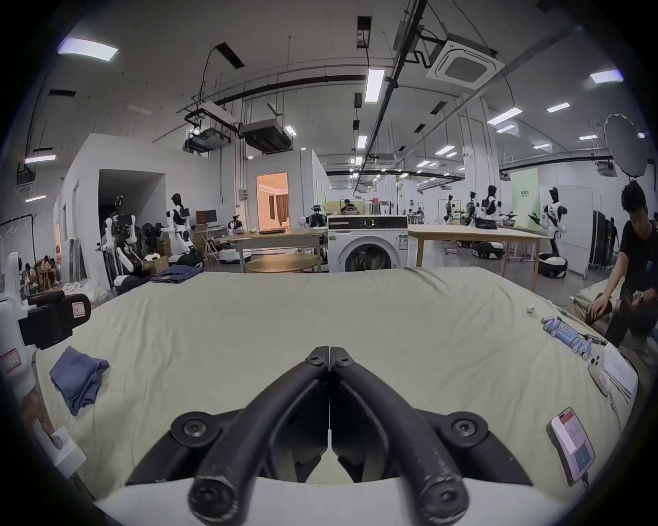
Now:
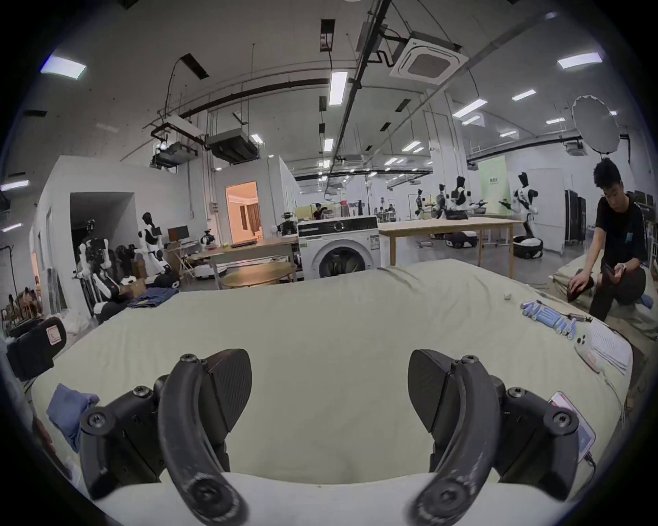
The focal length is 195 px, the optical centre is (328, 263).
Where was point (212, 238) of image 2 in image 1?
[239, 224]
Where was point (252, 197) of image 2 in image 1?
[282, 188]
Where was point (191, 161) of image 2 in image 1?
[224, 148]
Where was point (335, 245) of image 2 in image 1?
[363, 241]
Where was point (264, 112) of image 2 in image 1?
[298, 104]
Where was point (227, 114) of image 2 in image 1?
[261, 104]
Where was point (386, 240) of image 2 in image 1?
[414, 242]
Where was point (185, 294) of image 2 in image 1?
[210, 274]
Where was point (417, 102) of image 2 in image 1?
[453, 106]
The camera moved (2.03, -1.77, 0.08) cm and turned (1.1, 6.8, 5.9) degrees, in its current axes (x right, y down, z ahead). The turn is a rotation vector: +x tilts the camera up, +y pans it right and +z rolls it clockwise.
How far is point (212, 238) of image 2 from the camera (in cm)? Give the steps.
Match in image 1: (239, 224)
Lens distortion: too large to triangulate
Estimated depth ≈ 342.7 cm
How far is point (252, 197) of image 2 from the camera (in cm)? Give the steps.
Match in image 1: (282, 188)
Lens distortion: too large to triangulate
Estimated depth ≈ 623.0 cm
